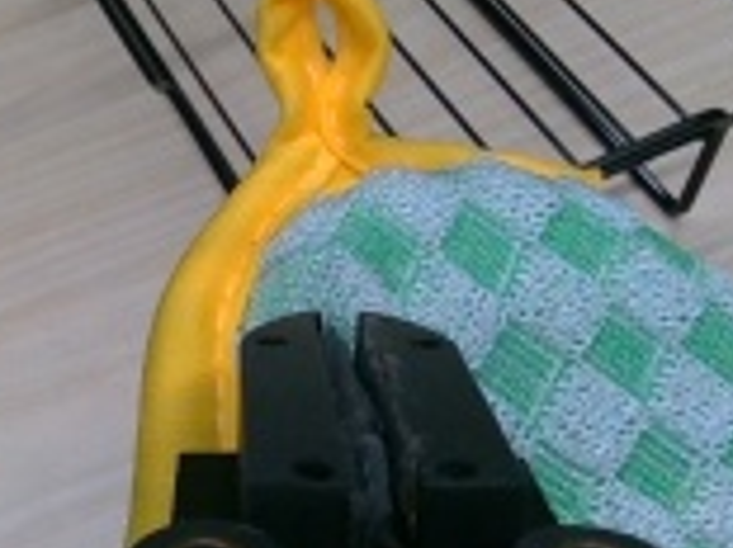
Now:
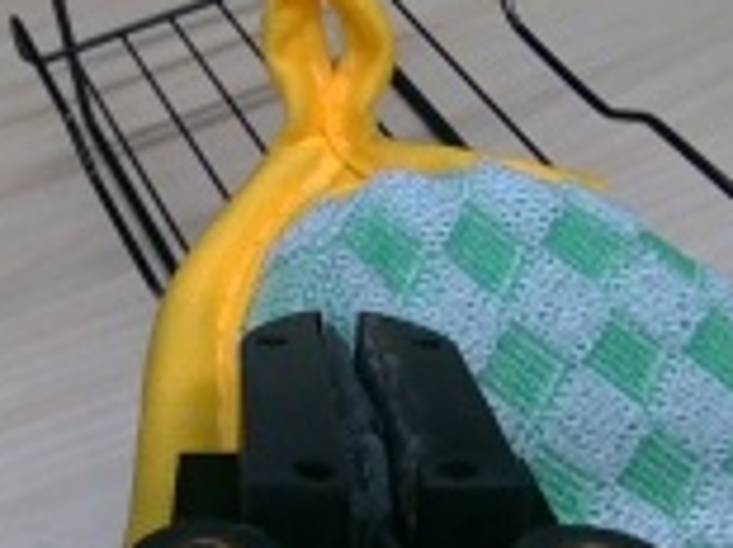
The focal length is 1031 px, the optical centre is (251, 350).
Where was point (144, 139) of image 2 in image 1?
out of view
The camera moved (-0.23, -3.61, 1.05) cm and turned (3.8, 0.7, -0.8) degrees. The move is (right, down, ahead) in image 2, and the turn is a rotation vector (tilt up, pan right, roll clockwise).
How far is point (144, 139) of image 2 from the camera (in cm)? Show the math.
In image 1: out of view, so can't triangulate
Depth: about 35.9 cm
